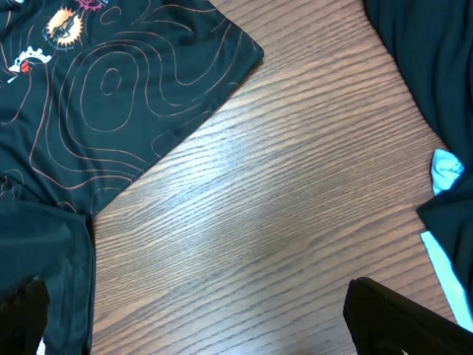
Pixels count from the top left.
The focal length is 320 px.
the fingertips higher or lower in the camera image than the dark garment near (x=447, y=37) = Lower.
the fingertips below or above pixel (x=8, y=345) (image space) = Above.
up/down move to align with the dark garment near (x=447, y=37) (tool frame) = 6.6 cm up.
